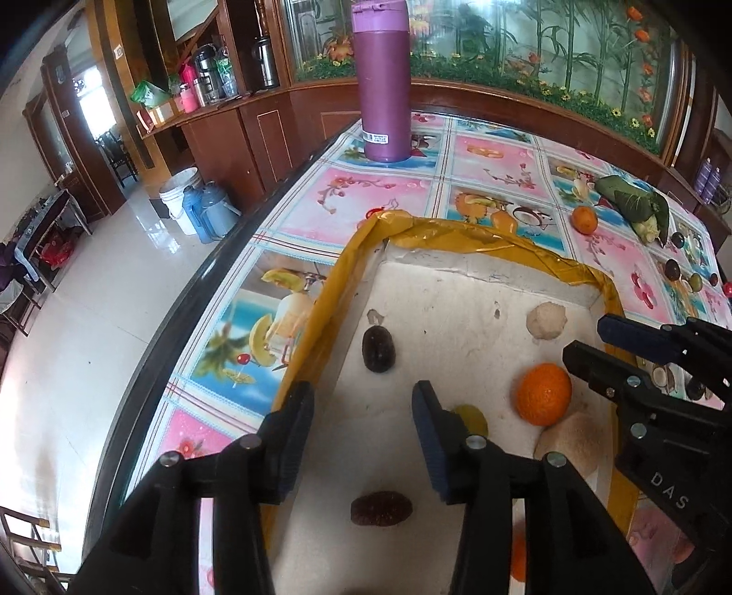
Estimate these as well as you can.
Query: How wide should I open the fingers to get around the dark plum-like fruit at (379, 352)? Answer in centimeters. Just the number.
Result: 1.8
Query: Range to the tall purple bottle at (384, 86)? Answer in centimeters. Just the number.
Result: 23.4
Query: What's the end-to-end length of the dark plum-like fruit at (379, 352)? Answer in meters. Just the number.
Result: 0.027
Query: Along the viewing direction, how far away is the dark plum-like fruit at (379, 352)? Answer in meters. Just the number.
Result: 0.150
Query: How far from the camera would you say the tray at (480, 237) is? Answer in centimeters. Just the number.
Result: 16.6
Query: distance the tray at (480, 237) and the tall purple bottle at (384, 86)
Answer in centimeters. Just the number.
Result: 22.0
